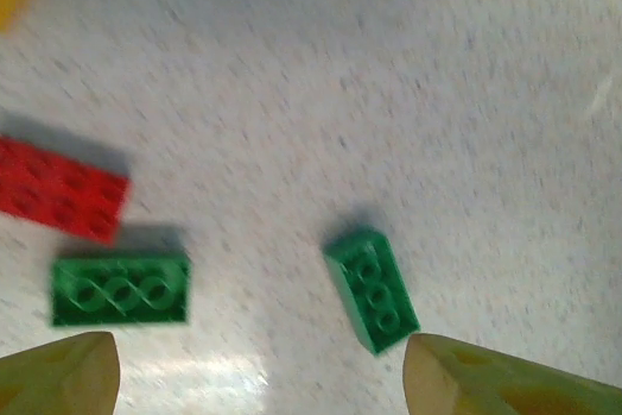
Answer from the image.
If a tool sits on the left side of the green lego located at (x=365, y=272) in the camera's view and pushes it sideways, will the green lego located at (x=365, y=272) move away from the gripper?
yes
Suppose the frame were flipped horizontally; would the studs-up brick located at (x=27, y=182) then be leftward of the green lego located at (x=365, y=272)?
no
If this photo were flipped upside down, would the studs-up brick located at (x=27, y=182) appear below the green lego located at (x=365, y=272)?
yes
